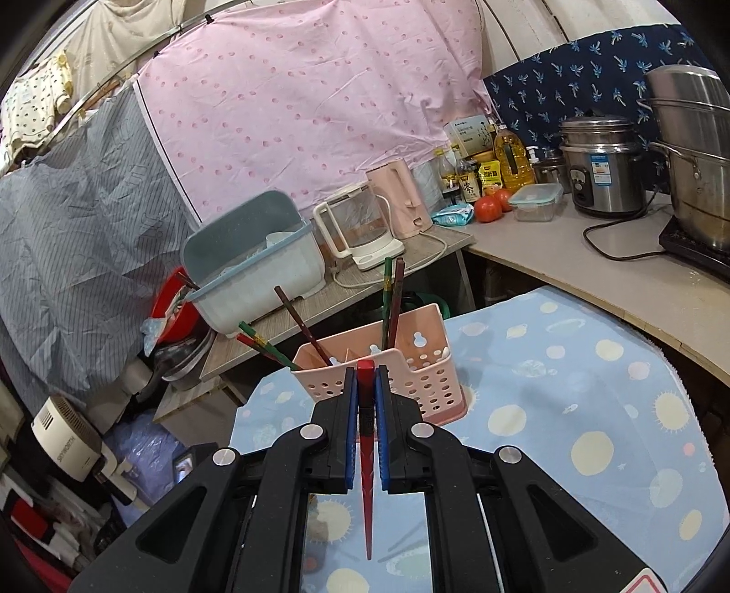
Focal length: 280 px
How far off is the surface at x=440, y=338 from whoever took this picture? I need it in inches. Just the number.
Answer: 13.0
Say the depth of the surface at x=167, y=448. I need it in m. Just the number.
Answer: 0.753
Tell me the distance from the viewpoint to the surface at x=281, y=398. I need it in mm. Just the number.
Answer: 527
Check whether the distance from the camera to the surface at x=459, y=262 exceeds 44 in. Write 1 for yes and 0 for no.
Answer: 0
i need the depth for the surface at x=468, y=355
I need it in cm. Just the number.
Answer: 42.9
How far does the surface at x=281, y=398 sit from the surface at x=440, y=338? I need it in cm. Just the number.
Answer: 35.6
